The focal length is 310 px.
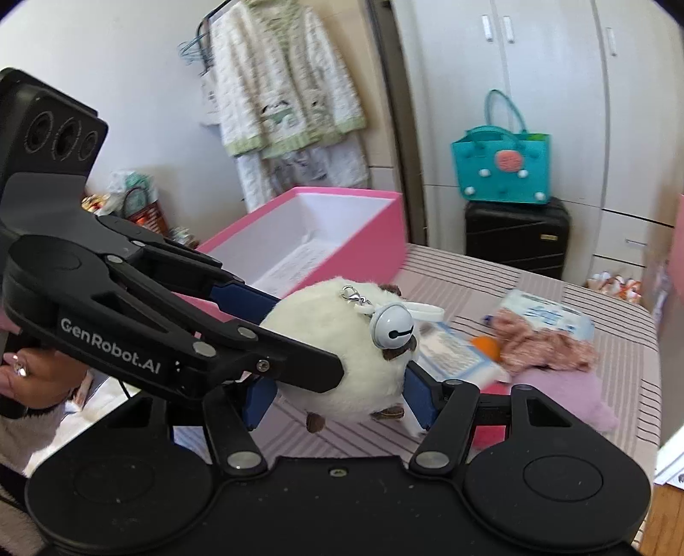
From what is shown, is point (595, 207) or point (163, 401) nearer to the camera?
point (163, 401)

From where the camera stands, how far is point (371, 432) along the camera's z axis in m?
0.28

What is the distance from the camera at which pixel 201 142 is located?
1384 mm

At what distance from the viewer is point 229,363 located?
9.9cm

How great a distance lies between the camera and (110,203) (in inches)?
39.44

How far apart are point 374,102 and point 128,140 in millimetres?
1120

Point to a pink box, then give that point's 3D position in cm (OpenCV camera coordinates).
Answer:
(324, 239), at (-2.4, -10.5, 56.5)

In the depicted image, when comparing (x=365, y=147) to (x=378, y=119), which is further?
(x=365, y=147)

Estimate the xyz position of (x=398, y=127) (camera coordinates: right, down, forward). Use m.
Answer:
(0.185, -0.523, 0.870)

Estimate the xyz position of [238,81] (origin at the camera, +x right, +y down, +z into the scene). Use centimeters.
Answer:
(-32.4, -70.7, 83.1)

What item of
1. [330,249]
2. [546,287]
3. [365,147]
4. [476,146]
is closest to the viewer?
[546,287]

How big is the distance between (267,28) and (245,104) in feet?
1.10

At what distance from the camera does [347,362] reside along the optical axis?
0.14 metres

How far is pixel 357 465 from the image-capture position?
0.06 metres

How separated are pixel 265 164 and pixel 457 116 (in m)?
0.71

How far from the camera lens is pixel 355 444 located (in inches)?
10.52

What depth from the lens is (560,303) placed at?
1.137 ft

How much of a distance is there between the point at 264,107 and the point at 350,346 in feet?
3.51
